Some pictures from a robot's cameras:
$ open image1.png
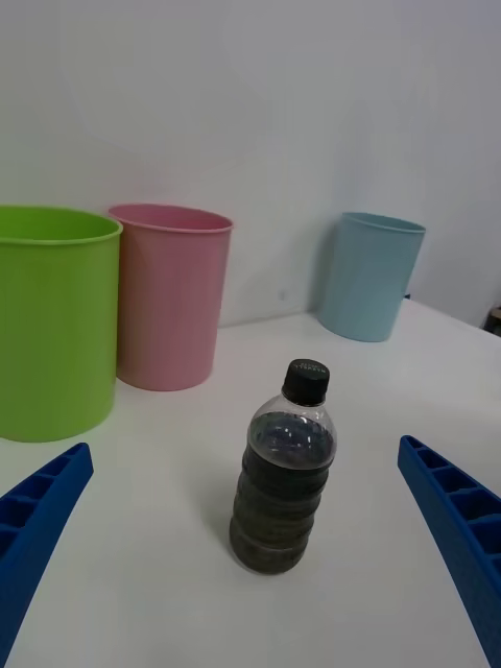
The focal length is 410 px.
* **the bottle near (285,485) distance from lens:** 29.5 cm
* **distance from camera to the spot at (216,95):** 57.5 cm
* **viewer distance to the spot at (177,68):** 53.0 cm
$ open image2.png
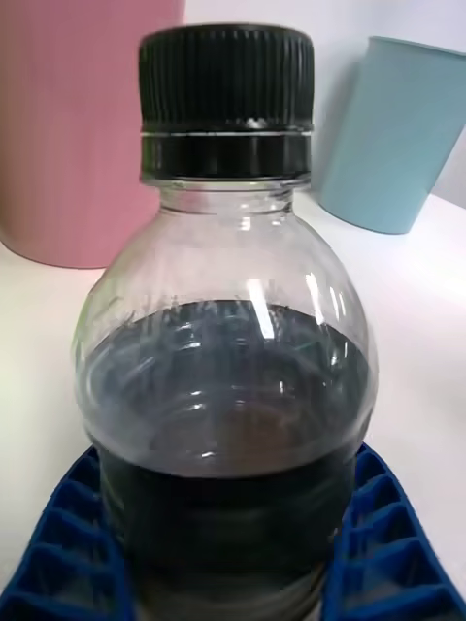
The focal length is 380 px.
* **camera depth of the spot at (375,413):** 25.9 cm
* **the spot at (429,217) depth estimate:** 66.0 cm
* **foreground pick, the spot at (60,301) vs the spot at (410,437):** the spot at (410,437)
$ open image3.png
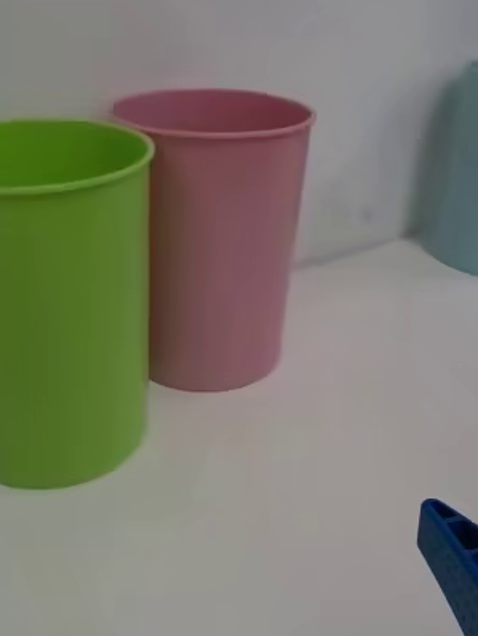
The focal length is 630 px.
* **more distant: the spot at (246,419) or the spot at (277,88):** the spot at (277,88)
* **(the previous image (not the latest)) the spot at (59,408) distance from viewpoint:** 21.4 cm
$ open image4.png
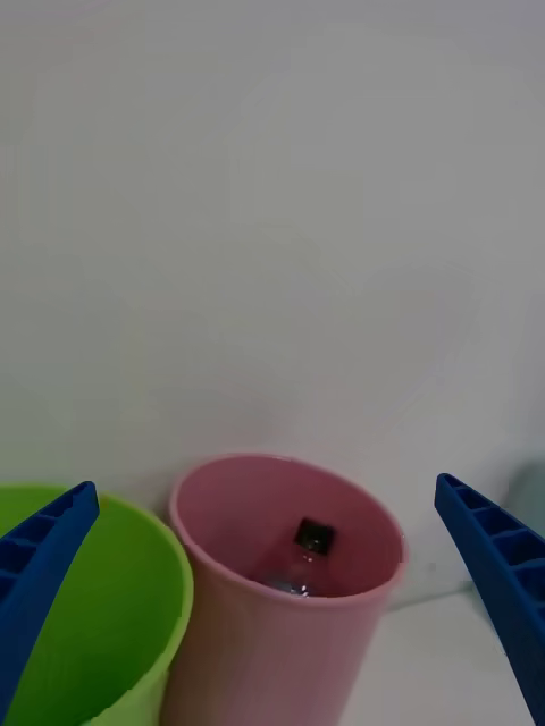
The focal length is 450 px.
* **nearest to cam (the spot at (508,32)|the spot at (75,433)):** the spot at (75,433)
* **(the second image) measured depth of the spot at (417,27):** 54.9 cm
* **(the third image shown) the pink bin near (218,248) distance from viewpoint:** 47.8 cm
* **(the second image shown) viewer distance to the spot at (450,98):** 45.1 cm
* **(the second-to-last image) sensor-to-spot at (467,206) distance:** 75.8 cm
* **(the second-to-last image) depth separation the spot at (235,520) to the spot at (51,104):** 8.0 cm
